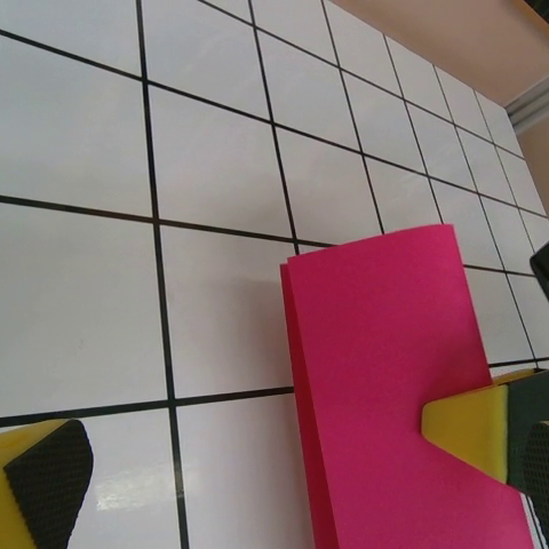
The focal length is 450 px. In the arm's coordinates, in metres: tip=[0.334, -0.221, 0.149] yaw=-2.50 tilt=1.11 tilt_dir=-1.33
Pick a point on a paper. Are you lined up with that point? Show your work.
Paper: at (383, 343)
Spot straight below the gripper: (99, 484)
Gap right in the picture ≈ 0.089 m
Gap up in the picture ≈ 0.059 m
Picture right, in the arm's axes = (cos(yaw), sin(yaw)) = (cos(-2.50), sin(-2.50)) = (-0.801, -0.598)
Picture up, in the arm's axes = (-sin(yaw), cos(yaw)) = (0.598, -0.801)
Move = gap right * picture right + gap up * picture up = 0.089 * (-0.801, -0.598) + 0.059 * (0.598, -0.801) = (-0.036, -0.100) m
Target = tip + move = (0.334, -0.221) + (-0.036, -0.100) = (0.298, -0.321) m
Distance to move = sqrt((-0.036)^2 + (-0.100)^2) = 0.106 m
Lined up (within 0.02 m)? 0.106 >= 0.02, so no
